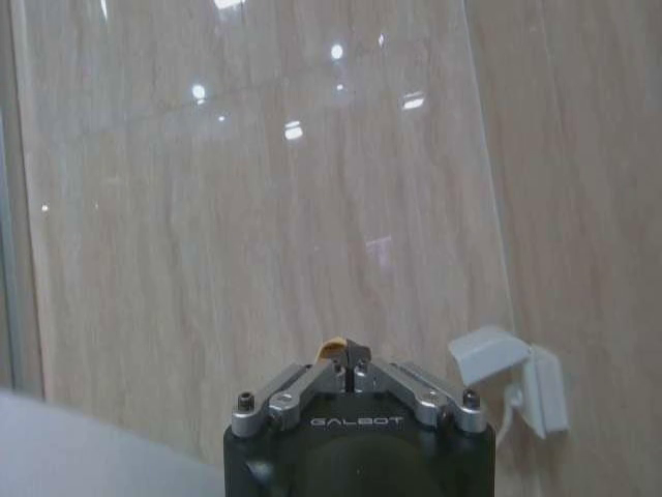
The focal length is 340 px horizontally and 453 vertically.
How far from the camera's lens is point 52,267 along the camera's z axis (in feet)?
2.403

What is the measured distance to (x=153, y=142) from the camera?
0.731 m

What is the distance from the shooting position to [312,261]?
65.4 centimetres

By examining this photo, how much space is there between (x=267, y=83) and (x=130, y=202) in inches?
13.96

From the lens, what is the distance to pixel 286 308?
65.1cm

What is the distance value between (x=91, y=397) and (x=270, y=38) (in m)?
0.679

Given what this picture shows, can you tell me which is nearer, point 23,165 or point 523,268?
point 523,268

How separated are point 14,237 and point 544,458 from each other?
108.4 cm

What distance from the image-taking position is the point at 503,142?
64.1 centimetres

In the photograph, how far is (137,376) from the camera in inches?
26.58

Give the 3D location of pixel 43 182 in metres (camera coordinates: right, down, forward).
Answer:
(-0.663, -0.119, 0.755)

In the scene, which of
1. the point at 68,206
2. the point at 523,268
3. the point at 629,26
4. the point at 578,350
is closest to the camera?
the point at 629,26

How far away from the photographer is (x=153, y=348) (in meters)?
0.677

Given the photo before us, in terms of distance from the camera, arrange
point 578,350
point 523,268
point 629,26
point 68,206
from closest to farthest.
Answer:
point 629,26
point 578,350
point 523,268
point 68,206

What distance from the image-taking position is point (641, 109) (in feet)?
1.154

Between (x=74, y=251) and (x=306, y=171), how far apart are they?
20.99 inches

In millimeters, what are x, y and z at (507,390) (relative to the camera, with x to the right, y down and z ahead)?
(302, 181, 580)

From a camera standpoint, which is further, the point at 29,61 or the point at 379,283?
the point at 29,61

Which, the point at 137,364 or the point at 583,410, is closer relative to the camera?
the point at 583,410

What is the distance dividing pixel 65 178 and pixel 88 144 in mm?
78

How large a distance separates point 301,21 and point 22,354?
0.781 meters

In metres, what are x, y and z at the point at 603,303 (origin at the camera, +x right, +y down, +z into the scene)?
(0.354, 0.051, 0.435)

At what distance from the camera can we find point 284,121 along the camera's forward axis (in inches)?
27.36
